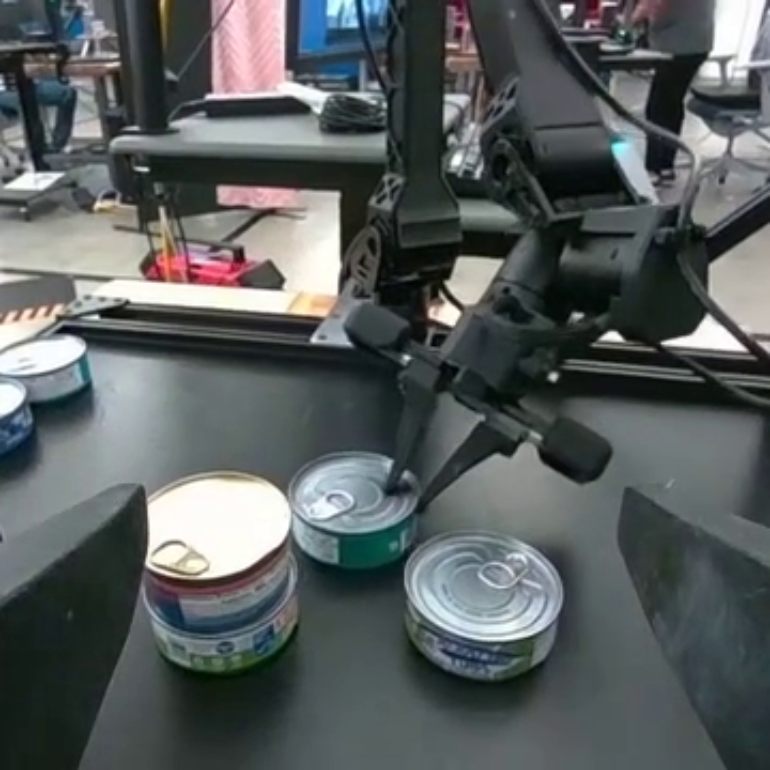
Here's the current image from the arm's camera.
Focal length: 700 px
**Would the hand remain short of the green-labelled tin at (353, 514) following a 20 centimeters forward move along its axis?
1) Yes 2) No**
1

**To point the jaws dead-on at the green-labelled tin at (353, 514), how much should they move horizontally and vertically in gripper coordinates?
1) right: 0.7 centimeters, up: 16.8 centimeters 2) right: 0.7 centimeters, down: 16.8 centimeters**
2

